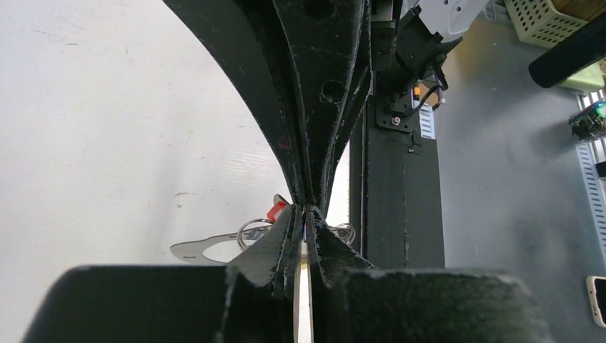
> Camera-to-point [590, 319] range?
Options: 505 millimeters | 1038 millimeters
505 millimeters
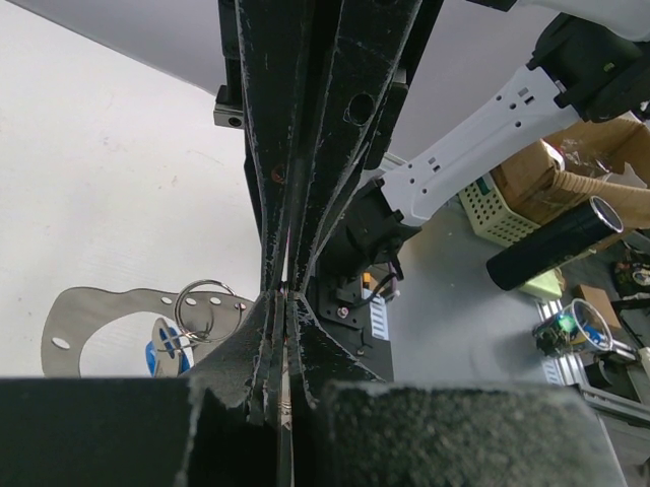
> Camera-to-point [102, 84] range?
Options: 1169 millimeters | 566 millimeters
566 millimeters
